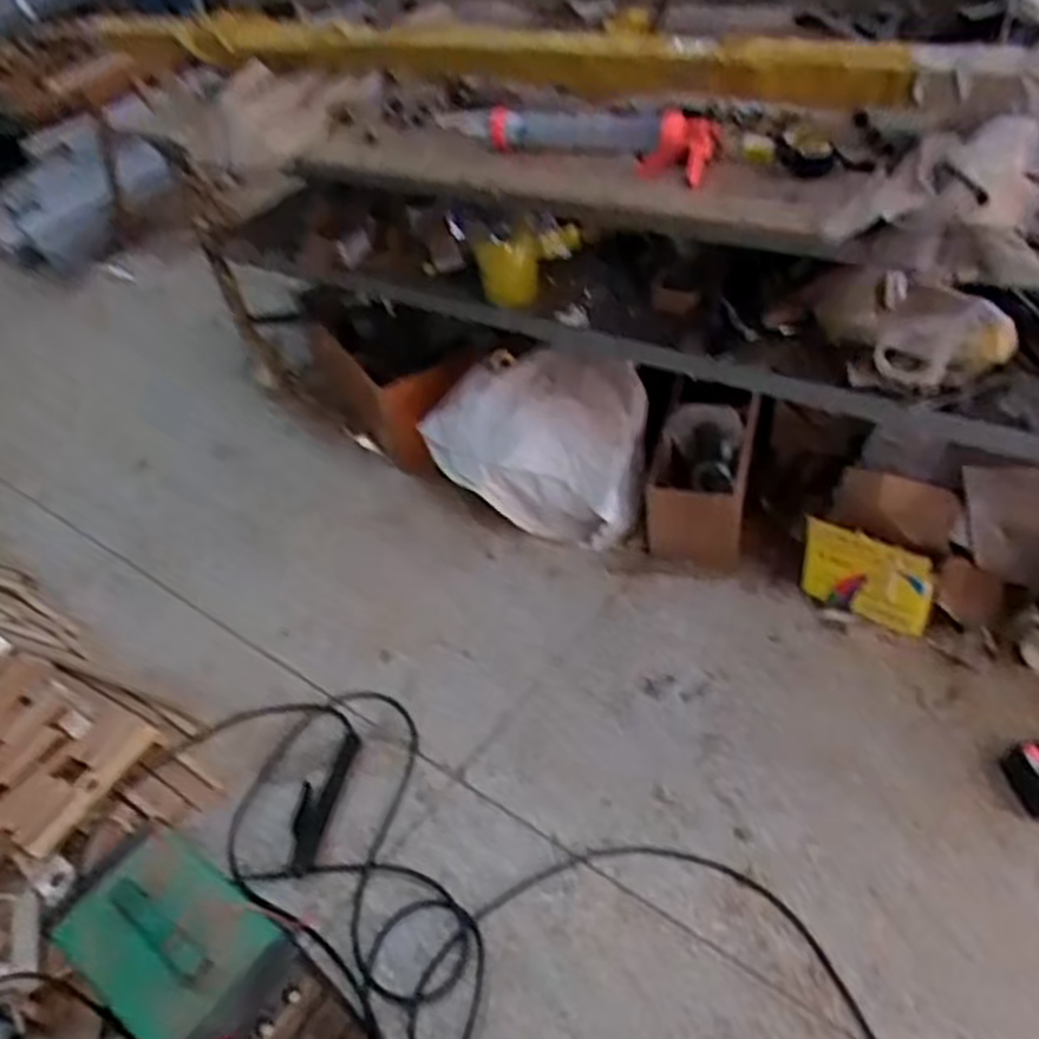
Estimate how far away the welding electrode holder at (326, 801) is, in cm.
172.4
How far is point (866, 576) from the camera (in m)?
1.774
